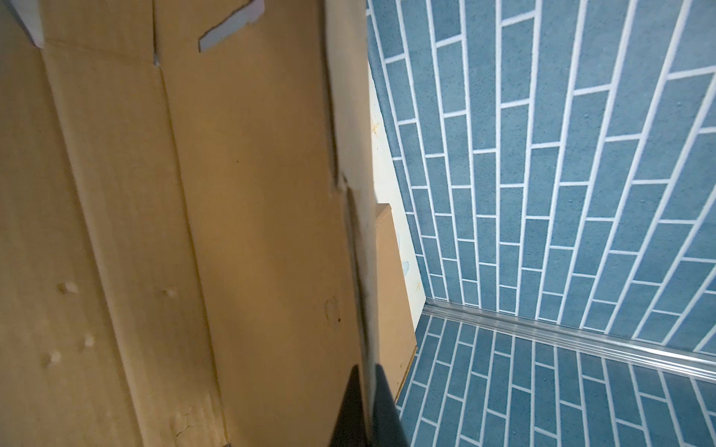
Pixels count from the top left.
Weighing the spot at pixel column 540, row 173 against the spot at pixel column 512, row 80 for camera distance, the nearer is the spot at pixel column 512, row 80.
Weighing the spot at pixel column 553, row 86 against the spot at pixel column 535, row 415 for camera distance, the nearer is the spot at pixel column 553, row 86.
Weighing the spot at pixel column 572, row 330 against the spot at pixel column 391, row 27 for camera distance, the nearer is the spot at pixel column 391, row 27.
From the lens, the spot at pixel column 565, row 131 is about 13.9 inches away.
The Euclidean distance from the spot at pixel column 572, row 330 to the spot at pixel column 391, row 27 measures 26.8 inches.
